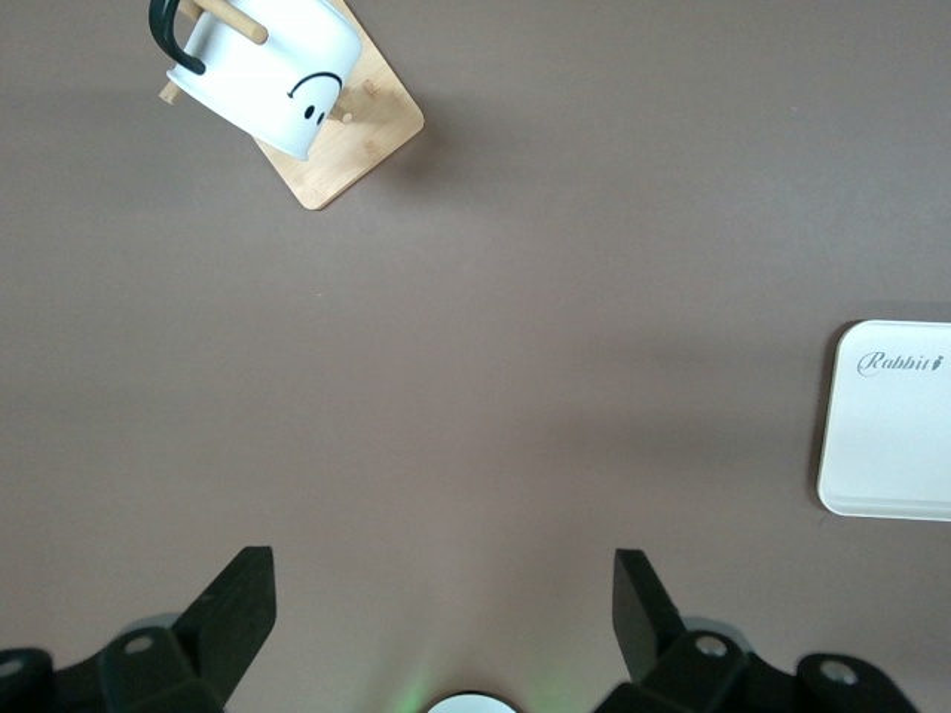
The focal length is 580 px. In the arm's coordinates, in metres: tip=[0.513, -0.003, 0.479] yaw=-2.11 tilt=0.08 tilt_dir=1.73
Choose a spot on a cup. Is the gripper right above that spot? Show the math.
Cup: pixel (275, 88)
Spot straight below the gripper: (497, 358)
Gap right in the picture ≈ -0.118 m
Gap up in the picture ≈ 0.201 m
Picture right, in the arm's axes = (cos(yaw), sin(yaw)) = (cos(-2.11), sin(-2.11)) = (-0.513, -0.858)
Picture up, in the arm's axes = (-sin(yaw), cos(yaw)) = (0.858, -0.513)
Move = gap right * picture right + gap up * picture up = -0.118 * (-0.513, -0.858) + 0.201 * (0.858, -0.513) = (0.233, -0.002) m
Target = tip + move = (0.513, -0.003) + (0.233, -0.002) = (0.746, -0.005) m
Length of the move = sqrt(0.233^2 + (-0.002)^2) = 0.233 m
Lined up (within 0.02 m)? 0.233 >= 0.02, so no
